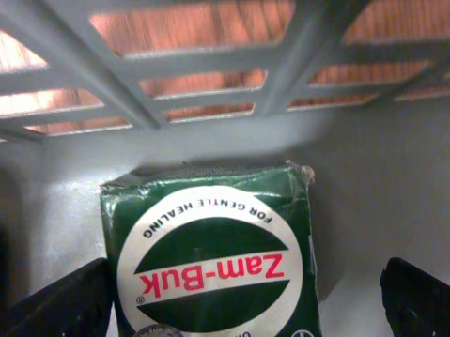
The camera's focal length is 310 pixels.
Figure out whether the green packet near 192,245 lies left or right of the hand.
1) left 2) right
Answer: 1
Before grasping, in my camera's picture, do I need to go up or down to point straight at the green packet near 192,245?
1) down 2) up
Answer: 2
